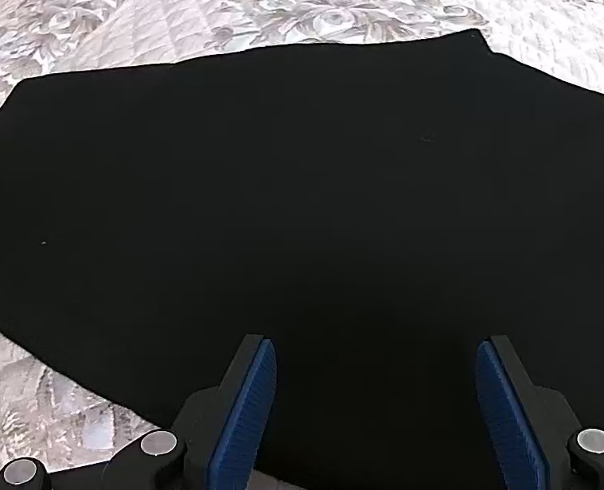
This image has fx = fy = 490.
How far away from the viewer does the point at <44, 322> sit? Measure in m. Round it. 0.18 m from the camera.
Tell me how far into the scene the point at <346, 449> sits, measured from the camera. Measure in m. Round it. 0.13 m, roughly.
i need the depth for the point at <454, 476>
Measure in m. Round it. Estimated at 0.13 m.
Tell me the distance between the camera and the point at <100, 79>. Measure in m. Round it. Looks like 0.29 m.
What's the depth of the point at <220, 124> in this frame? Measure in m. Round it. Estimated at 0.24 m.
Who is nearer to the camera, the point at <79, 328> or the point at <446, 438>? The point at <446, 438>.
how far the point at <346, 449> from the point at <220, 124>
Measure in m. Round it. They're about 0.16 m apart.
